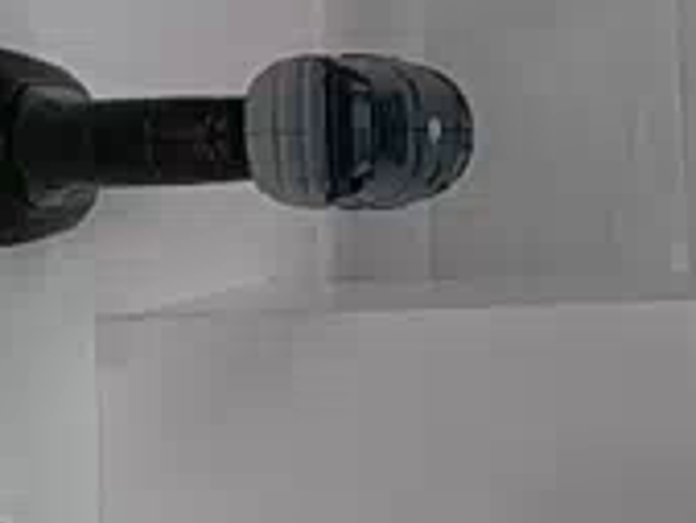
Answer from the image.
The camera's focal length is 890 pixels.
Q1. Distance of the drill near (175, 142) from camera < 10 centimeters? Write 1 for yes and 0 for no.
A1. 0

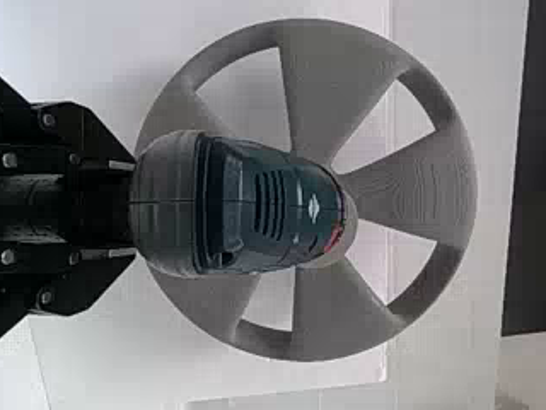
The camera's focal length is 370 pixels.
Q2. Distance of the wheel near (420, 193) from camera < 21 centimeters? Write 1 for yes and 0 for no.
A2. 0

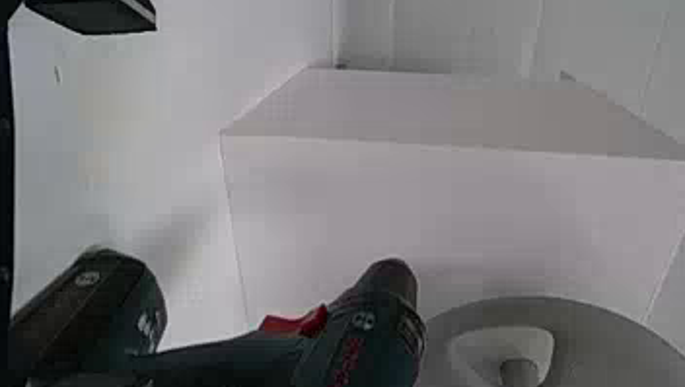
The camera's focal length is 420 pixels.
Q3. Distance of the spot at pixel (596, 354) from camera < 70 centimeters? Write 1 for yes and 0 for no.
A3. 1

